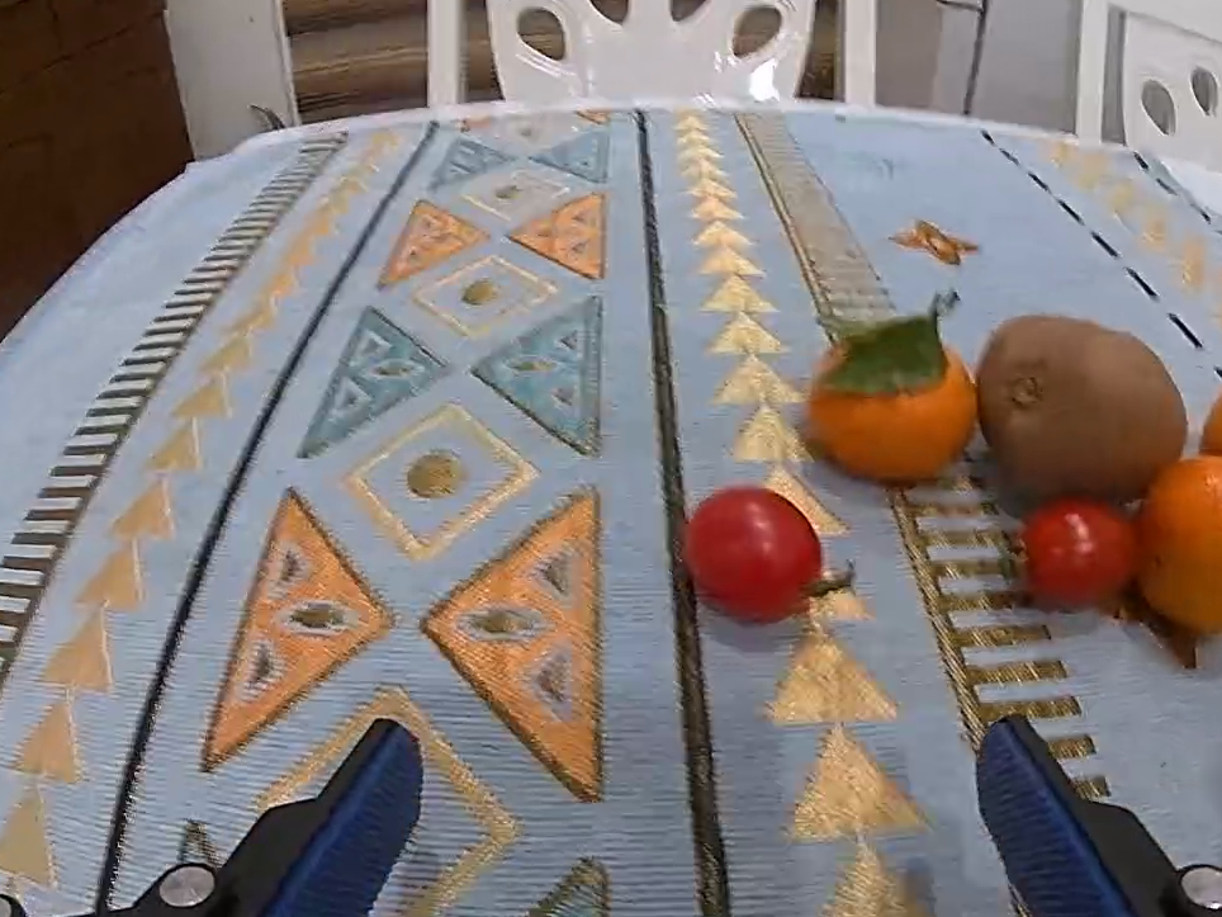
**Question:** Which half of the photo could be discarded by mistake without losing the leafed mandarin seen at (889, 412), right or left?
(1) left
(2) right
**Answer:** 1

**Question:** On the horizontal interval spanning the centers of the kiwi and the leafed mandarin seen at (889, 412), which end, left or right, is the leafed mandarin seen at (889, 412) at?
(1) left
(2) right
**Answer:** 1

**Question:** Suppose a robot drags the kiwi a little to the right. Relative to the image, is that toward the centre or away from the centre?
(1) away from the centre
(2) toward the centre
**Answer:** 1

